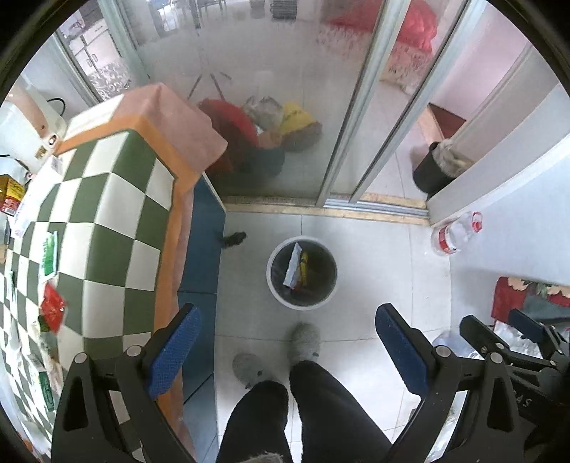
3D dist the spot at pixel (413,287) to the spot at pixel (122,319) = 1172 millimetres
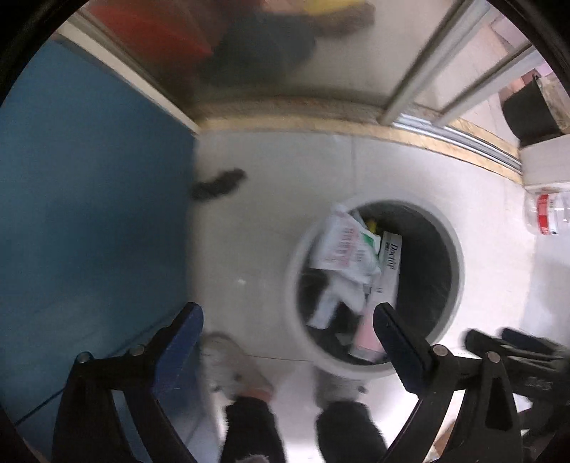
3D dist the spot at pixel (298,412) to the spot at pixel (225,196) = 704 millimetres
